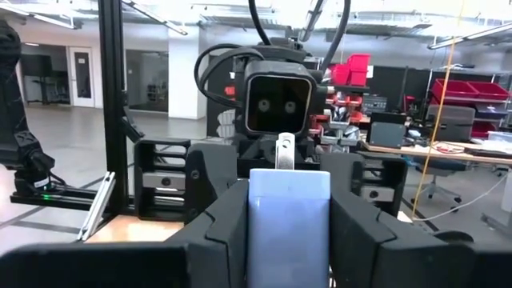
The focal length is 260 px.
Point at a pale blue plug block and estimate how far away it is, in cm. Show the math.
Position in the image: (289, 210)
Opposite edges: (248, 228), (328, 230)
Size in the image = √((328 − 248)² + (230 − 228)²) = 80 px
Real size ≈ 2.7 cm
Depth = focal length × real size ÷ size in the image = 260 × 2.7 ÷ 80 = 8.8 cm
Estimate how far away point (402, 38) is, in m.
4.466
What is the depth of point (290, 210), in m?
0.087
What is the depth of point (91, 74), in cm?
468.1
